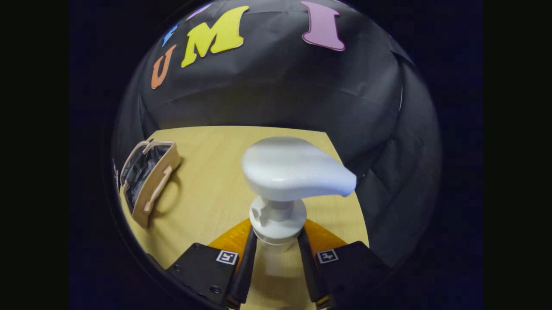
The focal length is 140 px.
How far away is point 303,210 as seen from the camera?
0.111 m

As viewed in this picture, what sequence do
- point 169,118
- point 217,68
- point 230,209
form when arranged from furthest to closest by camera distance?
1. point 169,118
2. point 217,68
3. point 230,209

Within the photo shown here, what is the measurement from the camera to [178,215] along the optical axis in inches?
9.21

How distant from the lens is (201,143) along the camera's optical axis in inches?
17.54

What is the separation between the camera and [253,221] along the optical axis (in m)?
0.104

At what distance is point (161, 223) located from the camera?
0.208m

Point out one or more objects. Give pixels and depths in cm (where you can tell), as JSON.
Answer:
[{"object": "pump bottle", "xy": [278, 224], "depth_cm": 9.9}, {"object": "suitcase", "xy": [148, 181]}]

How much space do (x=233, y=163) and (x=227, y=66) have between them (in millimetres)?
440

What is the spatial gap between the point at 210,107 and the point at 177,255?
2.034ft

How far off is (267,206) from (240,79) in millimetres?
558

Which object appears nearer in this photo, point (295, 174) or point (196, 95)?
point (295, 174)

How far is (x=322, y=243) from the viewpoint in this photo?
3.59 inches

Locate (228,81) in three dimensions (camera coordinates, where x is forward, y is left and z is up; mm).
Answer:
(442, 180, 392)

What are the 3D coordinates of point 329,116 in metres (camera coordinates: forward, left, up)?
(0.536, -0.237, 0.252)

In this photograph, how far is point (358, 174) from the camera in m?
0.798

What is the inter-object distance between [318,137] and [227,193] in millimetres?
382

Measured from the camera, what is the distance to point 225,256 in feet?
0.234

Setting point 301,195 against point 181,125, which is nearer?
point 301,195
